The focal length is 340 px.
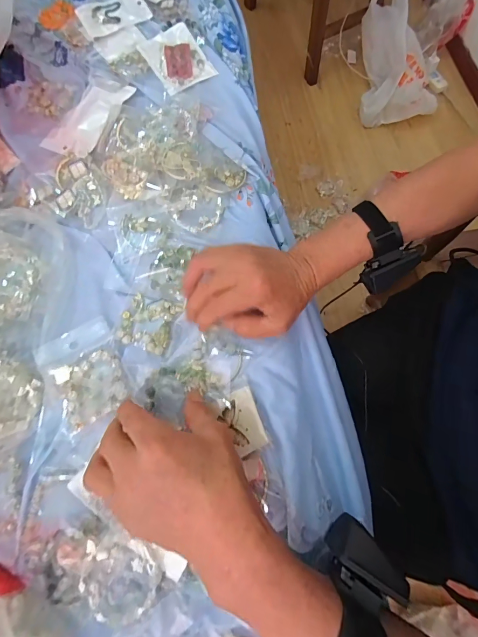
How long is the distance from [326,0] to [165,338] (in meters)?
1.262

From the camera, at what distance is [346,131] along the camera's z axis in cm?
114.7

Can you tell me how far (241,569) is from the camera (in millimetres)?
266

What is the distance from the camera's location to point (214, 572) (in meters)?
0.272

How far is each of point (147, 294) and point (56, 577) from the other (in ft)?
0.814

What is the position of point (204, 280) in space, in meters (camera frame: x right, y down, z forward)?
(-0.030, -0.042, 0.339)

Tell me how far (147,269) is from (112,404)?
140 mm

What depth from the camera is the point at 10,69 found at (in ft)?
1.623

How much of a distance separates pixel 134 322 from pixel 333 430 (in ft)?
0.795

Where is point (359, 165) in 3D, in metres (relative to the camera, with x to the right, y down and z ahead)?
(0.458, -0.586, 1.159)

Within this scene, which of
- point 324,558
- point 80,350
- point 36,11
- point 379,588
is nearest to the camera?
point 379,588

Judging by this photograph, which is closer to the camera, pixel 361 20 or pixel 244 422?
pixel 244 422

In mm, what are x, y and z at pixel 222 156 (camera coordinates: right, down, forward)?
(-19, -211, 414)

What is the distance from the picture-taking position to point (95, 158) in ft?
1.436

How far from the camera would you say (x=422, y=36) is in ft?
3.508

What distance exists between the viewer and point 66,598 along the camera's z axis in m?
0.367

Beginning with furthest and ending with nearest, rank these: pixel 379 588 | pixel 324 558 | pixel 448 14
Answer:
pixel 448 14
pixel 324 558
pixel 379 588

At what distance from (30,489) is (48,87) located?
493mm

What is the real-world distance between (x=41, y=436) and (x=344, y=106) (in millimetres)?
1357

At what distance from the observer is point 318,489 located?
13.98 inches

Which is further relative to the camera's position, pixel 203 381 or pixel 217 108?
pixel 217 108

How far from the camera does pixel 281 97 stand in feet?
3.829

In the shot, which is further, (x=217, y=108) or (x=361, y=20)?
(x=361, y=20)
